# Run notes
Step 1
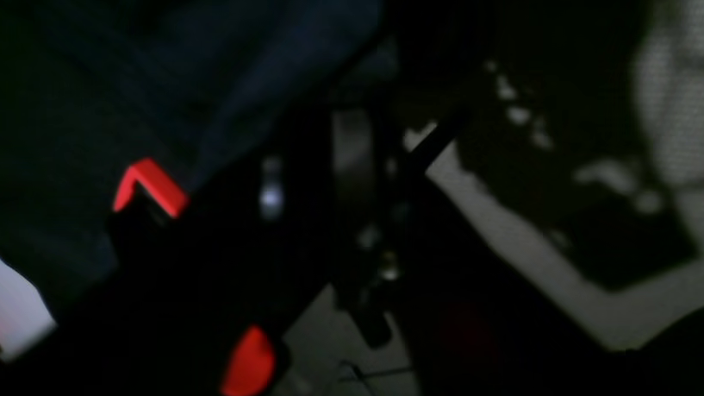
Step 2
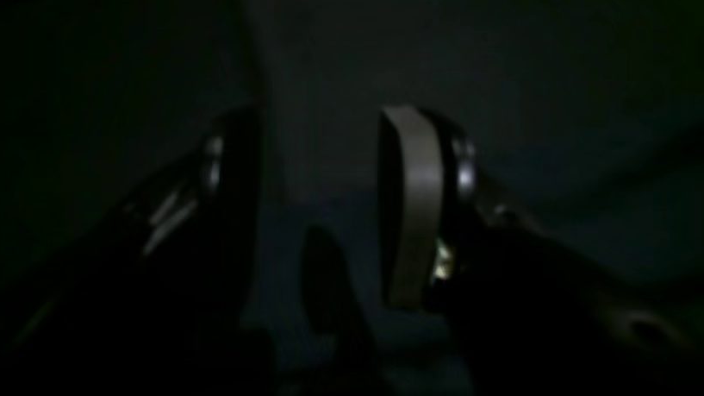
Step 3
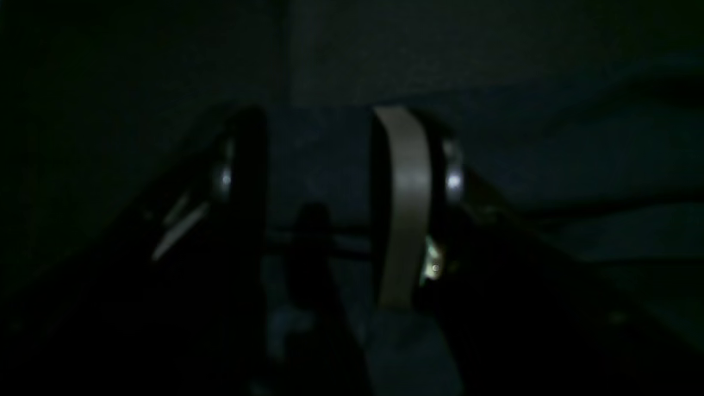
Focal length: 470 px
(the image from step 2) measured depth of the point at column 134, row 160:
0.284 m.
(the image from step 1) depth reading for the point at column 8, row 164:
0.214 m.
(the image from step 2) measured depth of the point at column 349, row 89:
0.291 m.
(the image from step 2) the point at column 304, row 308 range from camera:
0.217 m.
